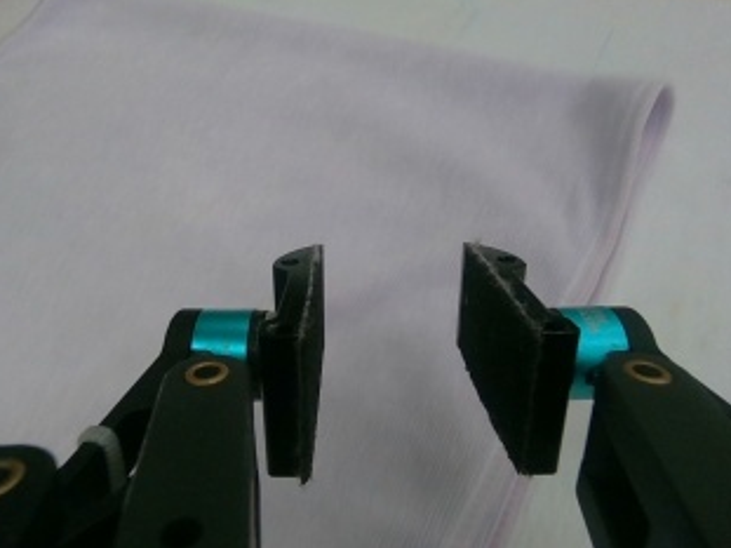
- Along the viewing direction, how far away is the towel seen at (196,139)? (in centimetres) Roughly is fine.
- 24 centimetres.
- Along the viewing direction, how far away is point (534,337)? (in centimetres) Roughly is fine.
- 7 centimetres.
- Along the viewing direction, how far away is point (1,102)? (in centimetres) Roughly is fine.
- 28 centimetres.
- Along the viewing direction, how far away is point (92,107)? (in centimetres) Roughly is fine.
- 27 centimetres.
- Along the viewing direction, how far away is point (130,125)? (in centimetres) Roughly is fine.
- 26 centimetres.
- Along the viewing direction, how far away is point (478,410)? (in centimetres) Roughly is fine.
- 15 centimetres.
- At what distance from the camera does point (156,236) appear? (in centimetres) Roughly is fine.
- 21 centimetres.
- What's the camera depth reading for point (713,92)? (in centimetres) Roughly is fine.
- 23 centimetres.
